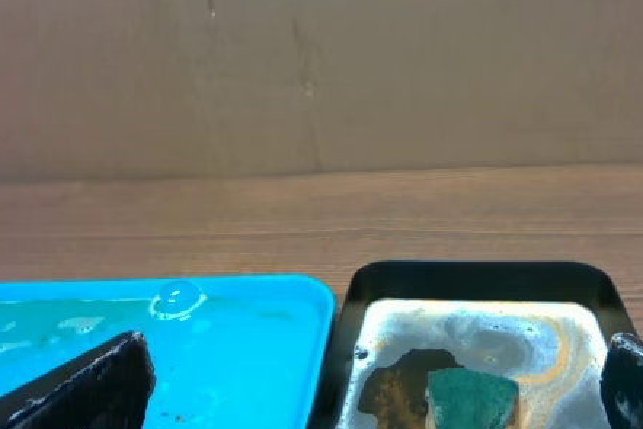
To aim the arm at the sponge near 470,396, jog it 5.4 cm right and 14.6 cm down.
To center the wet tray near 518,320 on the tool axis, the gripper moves 10.5 cm right and 16.4 cm down.
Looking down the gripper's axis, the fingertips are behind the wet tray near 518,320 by 20.4 cm.
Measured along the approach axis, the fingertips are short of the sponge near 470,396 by 12.0 cm.
